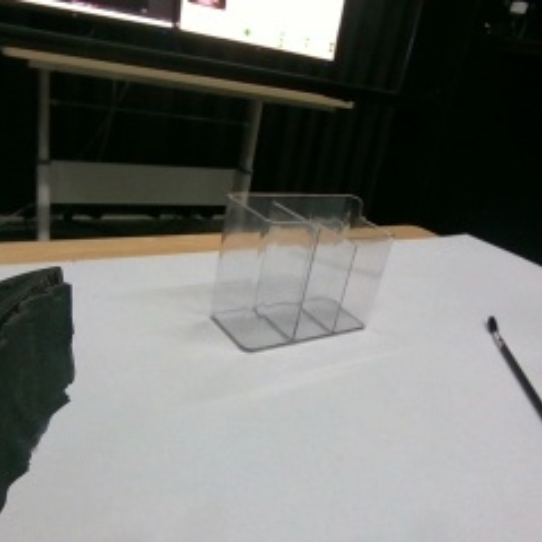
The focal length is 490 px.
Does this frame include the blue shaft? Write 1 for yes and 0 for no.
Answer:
0
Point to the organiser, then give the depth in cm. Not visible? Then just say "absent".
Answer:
[299, 272], 35.0 centimeters
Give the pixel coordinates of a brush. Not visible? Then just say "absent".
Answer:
[522, 376]
